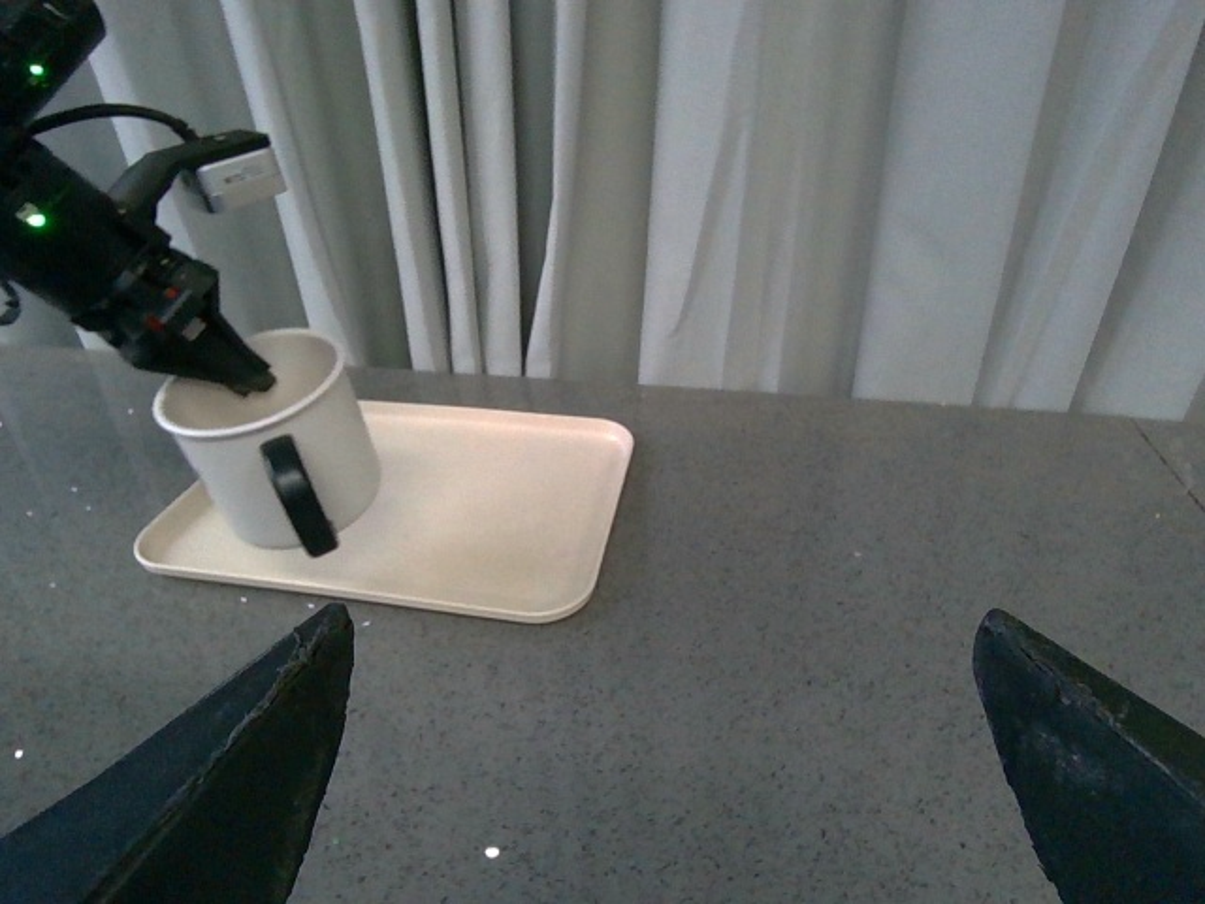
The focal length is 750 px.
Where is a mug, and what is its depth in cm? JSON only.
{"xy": [287, 462], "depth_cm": 37.2}
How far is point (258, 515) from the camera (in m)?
0.406
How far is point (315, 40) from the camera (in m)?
0.591
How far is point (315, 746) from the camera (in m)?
0.087
